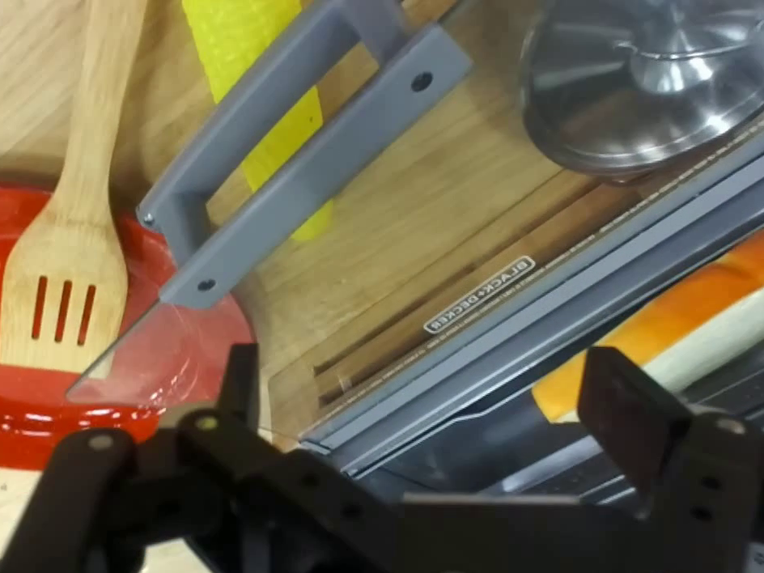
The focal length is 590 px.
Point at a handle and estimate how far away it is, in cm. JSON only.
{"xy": [423, 63], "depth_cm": 16.6}
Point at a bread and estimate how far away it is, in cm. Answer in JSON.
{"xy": [736, 300], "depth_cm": 26.3}
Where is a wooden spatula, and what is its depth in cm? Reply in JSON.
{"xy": [64, 286], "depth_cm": 29.7}
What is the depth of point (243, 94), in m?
0.201
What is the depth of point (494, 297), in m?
0.316
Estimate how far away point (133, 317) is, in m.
0.357
